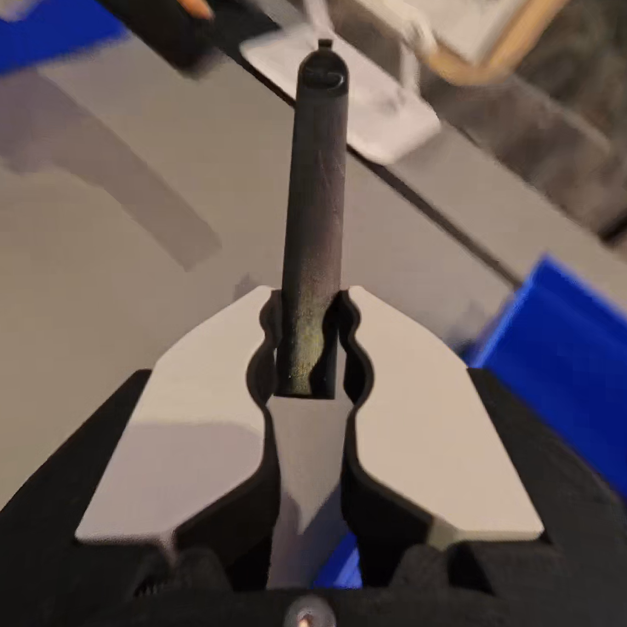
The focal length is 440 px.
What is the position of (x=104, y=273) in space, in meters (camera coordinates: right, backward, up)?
(-0.159, -0.337, 0.030)

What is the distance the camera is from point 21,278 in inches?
12.50

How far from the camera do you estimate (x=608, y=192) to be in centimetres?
212.0

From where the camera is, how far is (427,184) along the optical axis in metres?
0.512

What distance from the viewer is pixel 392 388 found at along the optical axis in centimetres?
8.9

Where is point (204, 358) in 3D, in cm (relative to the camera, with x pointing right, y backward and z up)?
(-2.4, -9.8, -1.0)

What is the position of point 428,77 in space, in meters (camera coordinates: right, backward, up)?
(0.568, -2.193, 1.168)

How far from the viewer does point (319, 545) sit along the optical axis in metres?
0.283

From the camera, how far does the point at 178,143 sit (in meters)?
0.431

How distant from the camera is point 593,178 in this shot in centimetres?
214.6

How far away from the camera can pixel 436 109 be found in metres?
2.058

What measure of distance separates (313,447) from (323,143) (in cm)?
22.4

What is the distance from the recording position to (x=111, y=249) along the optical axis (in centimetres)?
35.1
